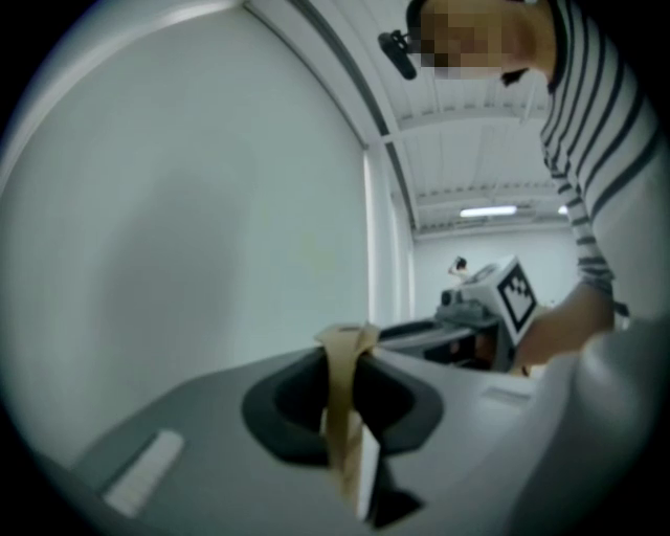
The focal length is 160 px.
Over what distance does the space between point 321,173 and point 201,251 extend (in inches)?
24.69

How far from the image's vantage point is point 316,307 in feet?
1.899

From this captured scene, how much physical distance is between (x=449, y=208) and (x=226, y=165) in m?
3.596

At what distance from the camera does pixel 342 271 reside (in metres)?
0.784

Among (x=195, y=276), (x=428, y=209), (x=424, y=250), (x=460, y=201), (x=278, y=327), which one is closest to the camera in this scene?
(x=195, y=276)

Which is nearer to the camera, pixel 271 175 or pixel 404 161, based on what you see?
pixel 271 175

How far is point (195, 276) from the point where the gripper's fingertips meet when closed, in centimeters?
31.2

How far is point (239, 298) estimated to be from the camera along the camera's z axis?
0.325 m

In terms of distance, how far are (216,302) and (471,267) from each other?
4305mm

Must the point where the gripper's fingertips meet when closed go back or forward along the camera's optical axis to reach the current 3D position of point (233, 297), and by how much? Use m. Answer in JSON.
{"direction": "forward", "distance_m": 0.204}

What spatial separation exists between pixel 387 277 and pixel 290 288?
81.6cm

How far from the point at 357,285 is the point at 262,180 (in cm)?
73.0

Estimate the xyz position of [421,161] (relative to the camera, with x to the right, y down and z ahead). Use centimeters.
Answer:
(115.6, -144.0, 175.9)

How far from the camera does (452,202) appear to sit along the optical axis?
2.266 meters

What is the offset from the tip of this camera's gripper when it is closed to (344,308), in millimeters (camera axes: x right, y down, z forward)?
(36, 152, 666)

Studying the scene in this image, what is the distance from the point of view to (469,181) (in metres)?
1.919

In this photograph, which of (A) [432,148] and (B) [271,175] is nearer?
(B) [271,175]

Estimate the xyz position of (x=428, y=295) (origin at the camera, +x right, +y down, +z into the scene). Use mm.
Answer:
(2150, 661, 3343)

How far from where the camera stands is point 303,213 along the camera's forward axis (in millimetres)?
551

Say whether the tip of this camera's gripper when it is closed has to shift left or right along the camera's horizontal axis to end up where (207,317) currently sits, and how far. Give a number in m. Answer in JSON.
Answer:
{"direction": "left", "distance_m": 0.264}

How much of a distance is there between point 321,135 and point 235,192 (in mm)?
679

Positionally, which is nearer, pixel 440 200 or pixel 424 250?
pixel 440 200

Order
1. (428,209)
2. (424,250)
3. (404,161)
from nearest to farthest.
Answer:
(404,161), (428,209), (424,250)

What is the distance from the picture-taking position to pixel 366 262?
1.129 metres

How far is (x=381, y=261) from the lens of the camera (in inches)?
44.90

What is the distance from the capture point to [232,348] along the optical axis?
291 millimetres

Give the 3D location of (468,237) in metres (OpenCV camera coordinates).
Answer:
(3.138, -0.722, 3.078)
